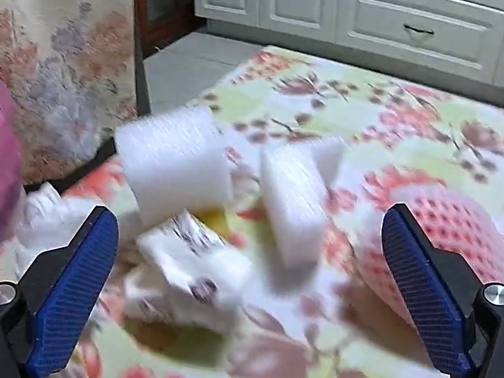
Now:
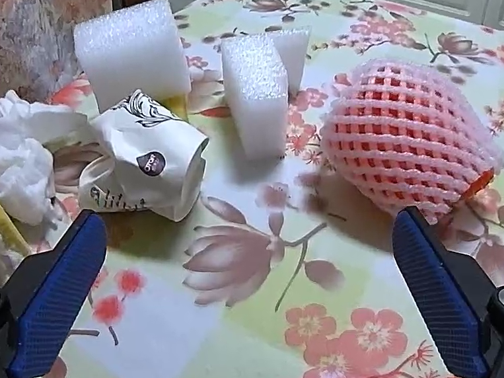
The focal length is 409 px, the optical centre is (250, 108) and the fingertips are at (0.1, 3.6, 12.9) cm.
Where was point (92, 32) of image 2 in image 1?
[136, 142]
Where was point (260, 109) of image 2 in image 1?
[302, 231]
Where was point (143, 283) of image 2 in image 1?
out of view
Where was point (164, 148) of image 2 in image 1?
[216, 278]
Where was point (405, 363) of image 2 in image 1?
out of view
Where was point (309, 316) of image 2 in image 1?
out of view
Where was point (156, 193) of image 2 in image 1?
[206, 315]
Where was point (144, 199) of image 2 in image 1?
[195, 320]
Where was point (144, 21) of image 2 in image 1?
[189, 135]
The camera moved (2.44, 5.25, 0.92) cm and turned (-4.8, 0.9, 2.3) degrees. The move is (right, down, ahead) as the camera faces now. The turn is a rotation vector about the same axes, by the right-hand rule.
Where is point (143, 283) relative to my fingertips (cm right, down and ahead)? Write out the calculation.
In image 1: out of view, so can't triangulate
Estimated depth ~ 19.5 cm
Right of the camera ~ -5.6 cm
Down from the camera ~ 9.1 cm
From the fingertips = (right, down, depth) - fingertips = (-5.6, 9.1, 19.5) - (0.1, 3.6, 12.9) = (-5.7, 5.5, 6.6) cm
Between the fingers? no
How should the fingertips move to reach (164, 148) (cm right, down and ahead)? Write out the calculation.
In image 1: (216, 278)
Lens distortion: too large to triangulate
Estimated depth ~ 20.0 cm
Right of the camera = (x - centre x) * depth / focal length = (164 - 250) * 20.0 / 409 = -4.2 cm
Down from the camera = (y - centre y) * depth / focal length = (148 - 108) * 20.0 / 409 = 2.0 cm
From the fingertips = (right, down, depth) - fingertips = (-4.2, 2.0, 20.0) - (0.1, 3.6, 12.9) = (-4.3, -1.6, 7.1) cm
Between the fingers? no
